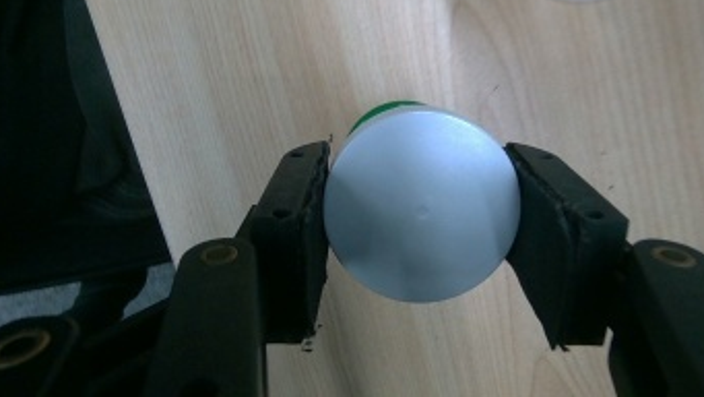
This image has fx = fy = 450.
The white lid at [422, 197] width? ~3.9cm
So how far away from us is the white lid at [422, 197] in this picture? ~8.7cm
